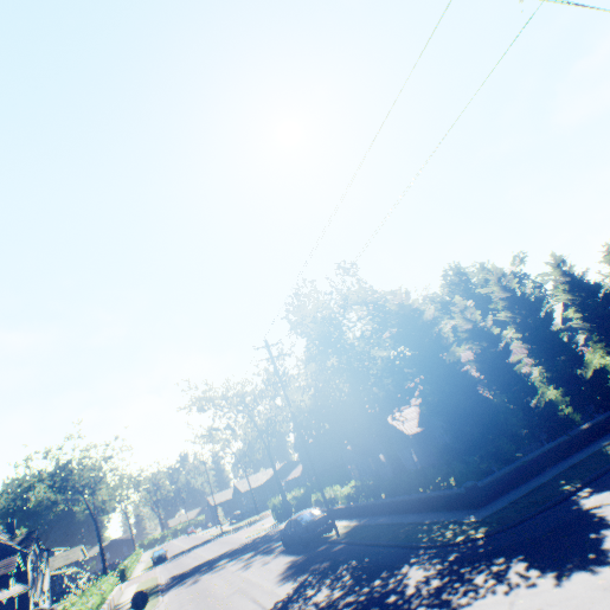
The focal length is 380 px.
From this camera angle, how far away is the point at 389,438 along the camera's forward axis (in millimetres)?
25896

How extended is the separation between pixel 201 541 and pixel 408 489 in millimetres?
51077

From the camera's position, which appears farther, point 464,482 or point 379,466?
point 379,466

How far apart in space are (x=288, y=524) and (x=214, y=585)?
17.1 ft

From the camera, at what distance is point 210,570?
28092 mm

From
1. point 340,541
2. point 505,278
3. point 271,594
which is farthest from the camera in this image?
point 505,278

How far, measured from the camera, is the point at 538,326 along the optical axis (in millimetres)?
24211

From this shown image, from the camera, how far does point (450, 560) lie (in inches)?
465

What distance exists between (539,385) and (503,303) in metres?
5.28

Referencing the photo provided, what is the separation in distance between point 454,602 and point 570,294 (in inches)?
995

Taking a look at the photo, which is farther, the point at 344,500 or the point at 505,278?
the point at 344,500

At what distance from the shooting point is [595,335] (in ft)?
86.8

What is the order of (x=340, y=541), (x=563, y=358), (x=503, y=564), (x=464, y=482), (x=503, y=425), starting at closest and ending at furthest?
(x=503, y=564) < (x=464, y=482) < (x=503, y=425) < (x=340, y=541) < (x=563, y=358)

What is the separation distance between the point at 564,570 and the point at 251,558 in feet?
74.6

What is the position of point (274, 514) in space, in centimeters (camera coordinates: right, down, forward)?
(-362, 2335, 4285)

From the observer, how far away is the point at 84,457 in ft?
208

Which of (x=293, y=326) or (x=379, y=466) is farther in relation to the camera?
(x=379, y=466)

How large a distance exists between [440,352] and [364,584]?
468 inches

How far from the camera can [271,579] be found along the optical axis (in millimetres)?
18092

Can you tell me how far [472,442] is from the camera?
18287mm

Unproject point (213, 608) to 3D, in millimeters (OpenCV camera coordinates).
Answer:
(-4143, 13525, 17104)

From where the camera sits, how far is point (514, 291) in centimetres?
2461

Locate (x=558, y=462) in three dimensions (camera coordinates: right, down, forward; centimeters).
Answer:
(1129, 707, 1814)
